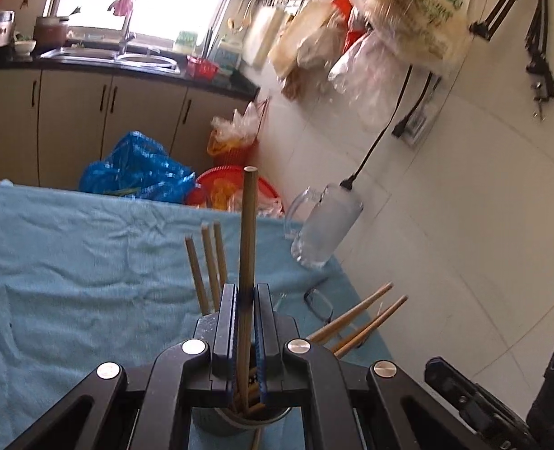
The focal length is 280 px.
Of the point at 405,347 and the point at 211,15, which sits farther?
the point at 211,15

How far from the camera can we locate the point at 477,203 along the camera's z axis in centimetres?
44.3

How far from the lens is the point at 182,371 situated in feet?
0.208

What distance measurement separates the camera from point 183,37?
138.9 centimetres

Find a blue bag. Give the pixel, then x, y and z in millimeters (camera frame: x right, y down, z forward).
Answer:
(136,172), at (-412, -156, 734)

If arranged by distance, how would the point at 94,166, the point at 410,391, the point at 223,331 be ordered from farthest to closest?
the point at 94,166
the point at 223,331
the point at 410,391

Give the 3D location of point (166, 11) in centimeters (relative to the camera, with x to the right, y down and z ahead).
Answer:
(-65.4, -135.4, 126.4)

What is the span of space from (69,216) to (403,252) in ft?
2.199

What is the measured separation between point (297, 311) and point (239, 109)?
1.154 meters

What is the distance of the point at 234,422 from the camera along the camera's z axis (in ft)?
0.615

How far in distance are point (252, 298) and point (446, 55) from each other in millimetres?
581

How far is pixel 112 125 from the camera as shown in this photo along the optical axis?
108.8 centimetres

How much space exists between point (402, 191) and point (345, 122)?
11.51 inches

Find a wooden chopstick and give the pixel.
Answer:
(247,230)

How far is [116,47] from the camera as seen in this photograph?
119.8 centimetres

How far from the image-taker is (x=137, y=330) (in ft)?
0.945

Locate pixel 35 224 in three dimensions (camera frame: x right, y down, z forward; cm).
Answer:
(-36.7, 0.0, 30.8)

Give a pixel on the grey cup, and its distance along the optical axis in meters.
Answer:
(244, 423), 0.186 meters

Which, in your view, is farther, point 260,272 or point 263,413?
point 260,272

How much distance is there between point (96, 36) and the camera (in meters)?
1.154
